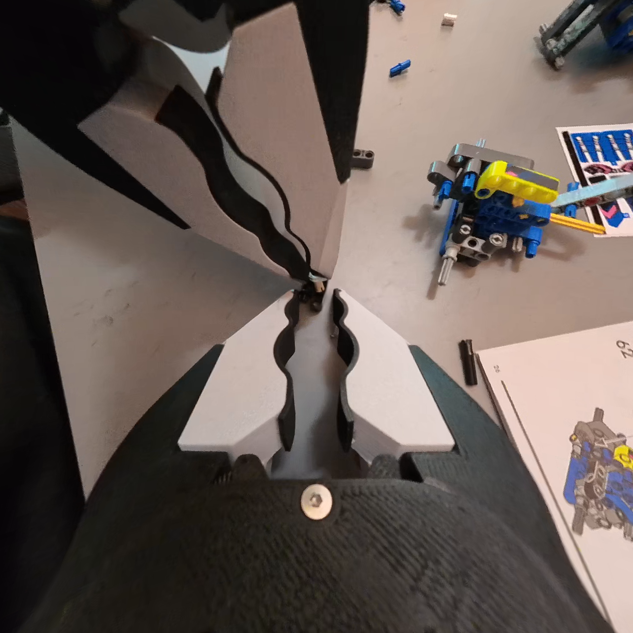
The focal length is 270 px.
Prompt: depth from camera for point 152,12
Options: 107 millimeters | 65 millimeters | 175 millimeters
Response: 65 millimeters

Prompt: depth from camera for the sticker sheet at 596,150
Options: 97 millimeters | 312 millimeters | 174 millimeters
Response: 174 millimeters

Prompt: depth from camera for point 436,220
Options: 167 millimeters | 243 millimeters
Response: 167 millimeters

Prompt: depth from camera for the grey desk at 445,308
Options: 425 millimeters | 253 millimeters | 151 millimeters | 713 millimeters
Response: 151 millimeters

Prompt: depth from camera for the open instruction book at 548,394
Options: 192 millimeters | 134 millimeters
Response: 134 millimeters

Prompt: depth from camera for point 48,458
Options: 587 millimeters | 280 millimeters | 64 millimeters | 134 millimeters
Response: 134 millimeters

